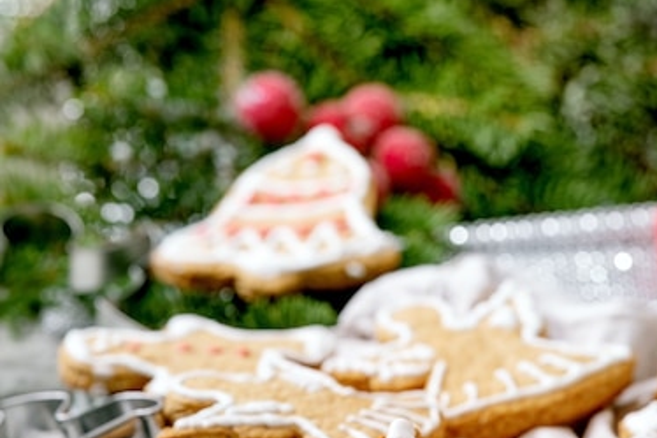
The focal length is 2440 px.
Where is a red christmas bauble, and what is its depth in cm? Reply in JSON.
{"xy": [269, 106], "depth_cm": 88.6}
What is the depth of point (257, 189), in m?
0.825
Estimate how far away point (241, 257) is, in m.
0.784
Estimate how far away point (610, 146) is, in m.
0.984
